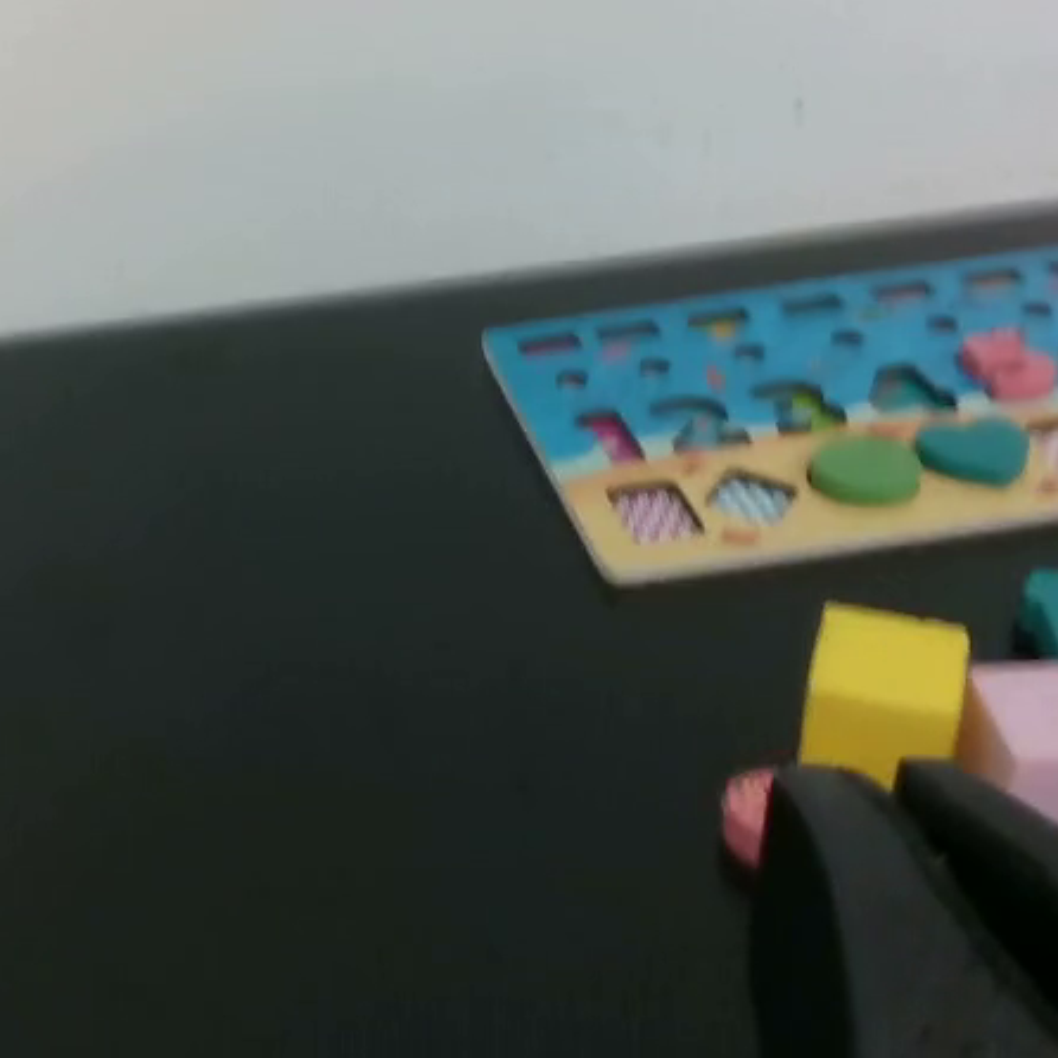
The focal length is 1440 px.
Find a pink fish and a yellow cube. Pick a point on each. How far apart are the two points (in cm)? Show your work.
Pink fish: at (746, 812), depth ≈ 37.7 cm
Yellow cube: at (886, 684), depth ≈ 37.5 cm
Gap in the image plane ≈ 4.9 cm
Depth gap = 37.7 - 37.5 = 0.2 cm
Straight-line distance = √(gap in the image plane² + depth gap²) = √(4.9² + 0.2²) = 4.9 cm
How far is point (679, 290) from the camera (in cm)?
66.7
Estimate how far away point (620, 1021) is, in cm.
33.8
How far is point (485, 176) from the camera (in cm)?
67.5
